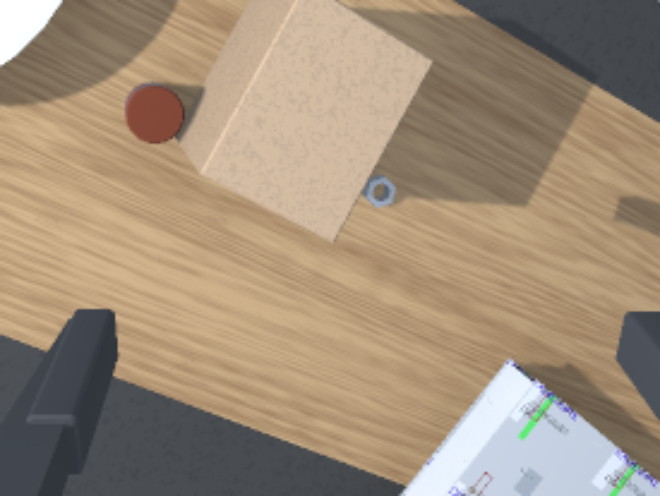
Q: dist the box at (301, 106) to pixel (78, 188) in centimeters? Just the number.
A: 12.6
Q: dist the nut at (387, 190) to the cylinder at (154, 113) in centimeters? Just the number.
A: 11.7
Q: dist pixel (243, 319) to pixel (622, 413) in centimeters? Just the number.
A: 21.6
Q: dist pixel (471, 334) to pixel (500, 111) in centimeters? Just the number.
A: 11.1
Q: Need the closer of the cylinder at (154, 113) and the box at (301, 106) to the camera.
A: box
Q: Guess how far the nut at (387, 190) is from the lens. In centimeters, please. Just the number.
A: 33.4
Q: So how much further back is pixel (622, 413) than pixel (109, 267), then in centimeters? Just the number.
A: 10.4
